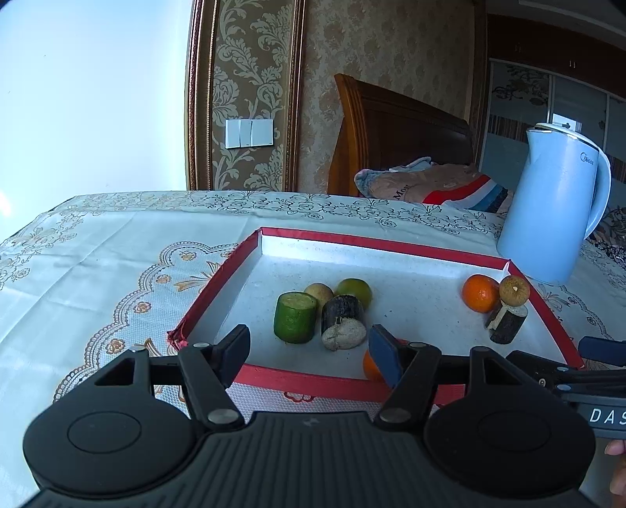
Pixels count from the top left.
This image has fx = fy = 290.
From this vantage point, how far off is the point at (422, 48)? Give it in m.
About 1.366 m from the camera.
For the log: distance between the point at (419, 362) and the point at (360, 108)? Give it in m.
Straight line: 1.193 m.
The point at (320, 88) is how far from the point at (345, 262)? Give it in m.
Roughly 0.957 m.
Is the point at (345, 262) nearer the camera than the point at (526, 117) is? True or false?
true
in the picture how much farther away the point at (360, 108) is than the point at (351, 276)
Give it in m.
Around 0.761 m, I think.
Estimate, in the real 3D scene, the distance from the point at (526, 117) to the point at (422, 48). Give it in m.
My estimate is 2.102 m.
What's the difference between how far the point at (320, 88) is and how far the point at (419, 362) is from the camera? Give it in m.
Around 0.924 m, I think.
